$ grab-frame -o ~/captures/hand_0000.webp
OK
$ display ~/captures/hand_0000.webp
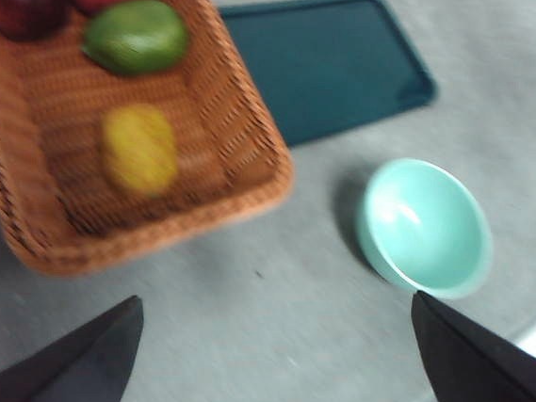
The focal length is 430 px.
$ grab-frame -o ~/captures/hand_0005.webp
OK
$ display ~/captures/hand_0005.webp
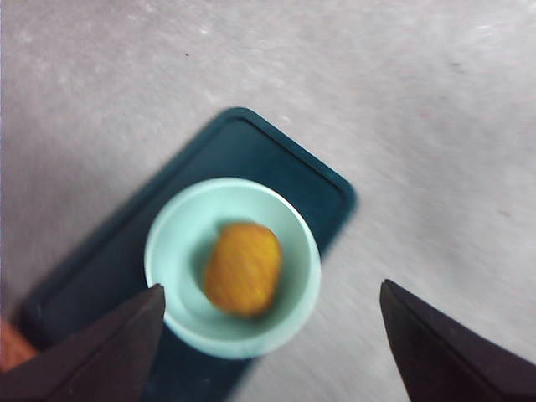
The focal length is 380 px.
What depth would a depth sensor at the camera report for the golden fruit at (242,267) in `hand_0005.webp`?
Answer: 288 millimeters
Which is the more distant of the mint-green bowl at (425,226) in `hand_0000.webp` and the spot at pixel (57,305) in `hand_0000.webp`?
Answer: The mint-green bowl at (425,226) in `hand_0000.webp`
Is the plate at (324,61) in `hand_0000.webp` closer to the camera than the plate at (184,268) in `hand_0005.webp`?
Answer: No
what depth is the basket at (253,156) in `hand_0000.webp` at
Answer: 347 millimeters
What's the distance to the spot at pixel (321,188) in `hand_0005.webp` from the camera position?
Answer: 373 millimeters
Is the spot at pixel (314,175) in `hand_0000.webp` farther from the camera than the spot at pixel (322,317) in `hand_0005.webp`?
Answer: Yes
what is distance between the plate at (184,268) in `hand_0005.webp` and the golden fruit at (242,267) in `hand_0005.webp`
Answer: 58 millimeters
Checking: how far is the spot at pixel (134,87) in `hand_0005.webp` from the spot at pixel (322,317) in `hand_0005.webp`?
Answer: 286 millimeters
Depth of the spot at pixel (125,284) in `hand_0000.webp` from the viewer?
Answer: 321 millimeters
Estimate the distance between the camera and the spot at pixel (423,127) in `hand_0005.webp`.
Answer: 430 millimeters
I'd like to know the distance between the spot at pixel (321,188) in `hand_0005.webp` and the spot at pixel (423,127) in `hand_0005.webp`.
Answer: 152 millimeters
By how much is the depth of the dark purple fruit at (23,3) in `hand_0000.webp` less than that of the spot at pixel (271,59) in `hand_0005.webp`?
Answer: 115 millimeters
